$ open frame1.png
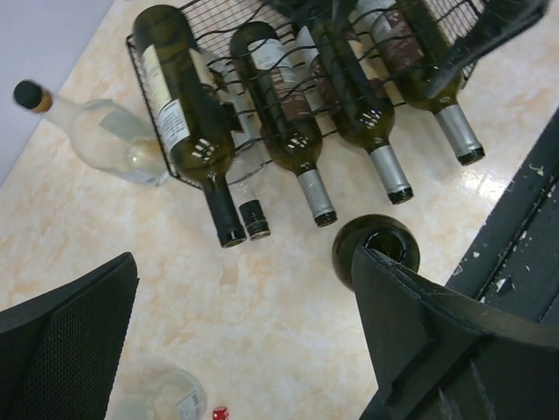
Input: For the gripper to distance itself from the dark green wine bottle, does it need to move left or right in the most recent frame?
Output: Left
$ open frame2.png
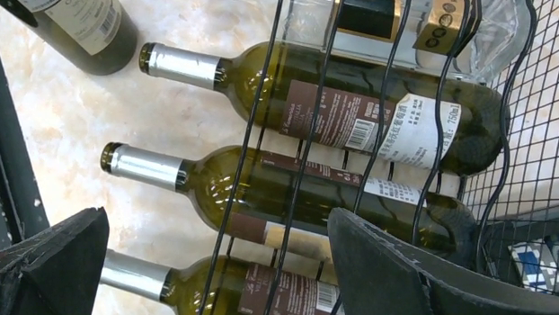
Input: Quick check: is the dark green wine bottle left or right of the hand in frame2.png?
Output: Left
